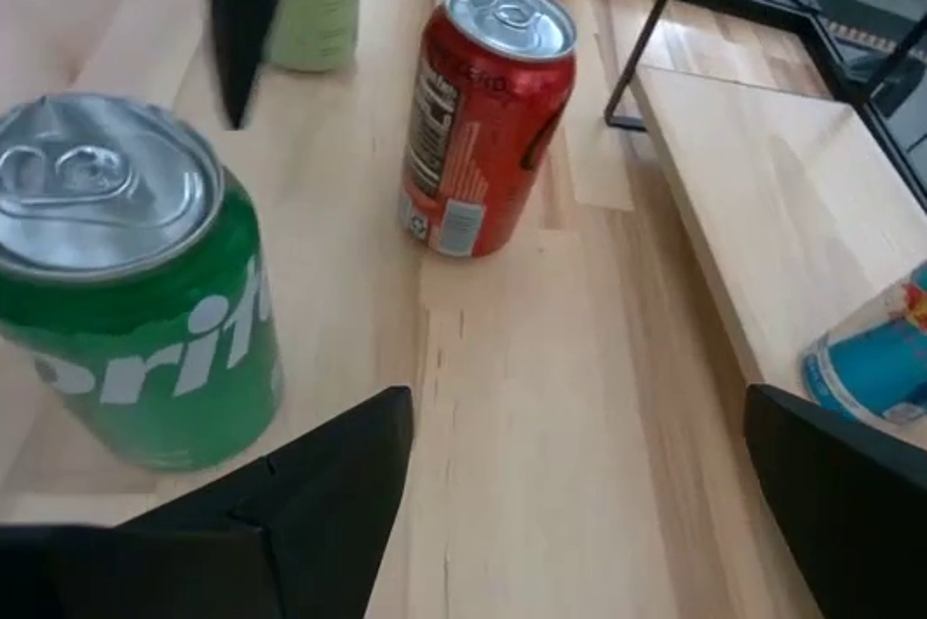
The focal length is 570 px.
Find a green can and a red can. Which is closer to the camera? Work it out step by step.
Green can: at (124, 288), depth ≈ 12.5 cm
Red can: at (495, 75), depth ≈ 21.0 cm
Depths: 12.5 < 21.0
Closer to the camera: green can
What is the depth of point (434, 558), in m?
0.219
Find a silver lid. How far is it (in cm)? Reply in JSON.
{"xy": [101, 175], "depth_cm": 12.8}
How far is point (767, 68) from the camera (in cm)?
53.1
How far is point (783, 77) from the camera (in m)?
0.532
